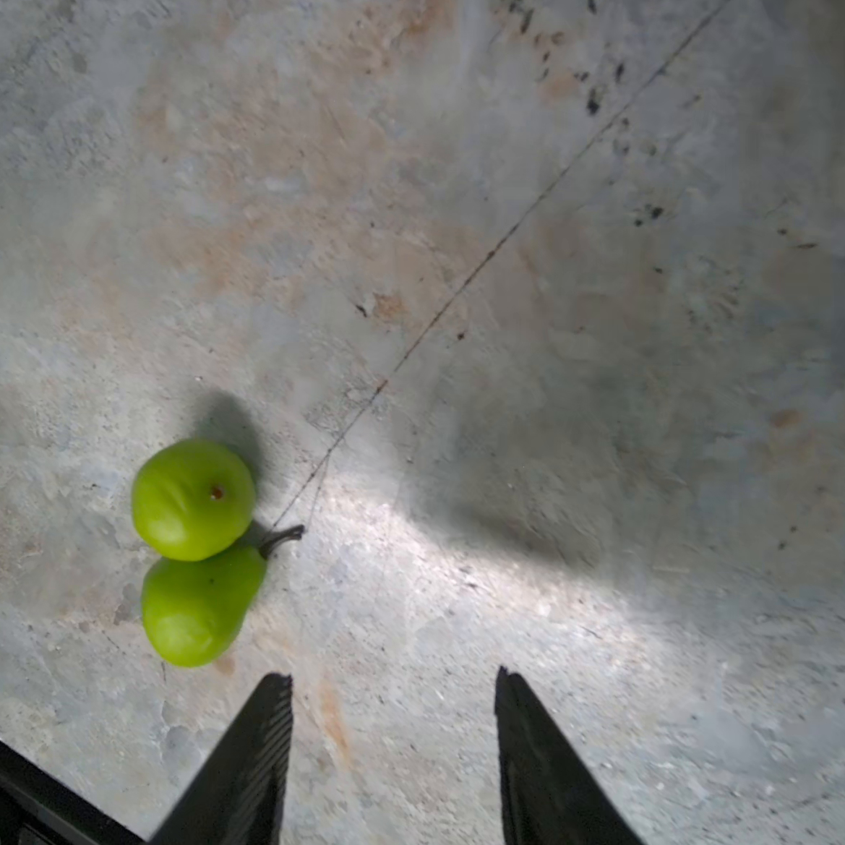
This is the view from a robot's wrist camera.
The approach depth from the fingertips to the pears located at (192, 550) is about 39 millimetres.
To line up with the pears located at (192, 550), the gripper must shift left.
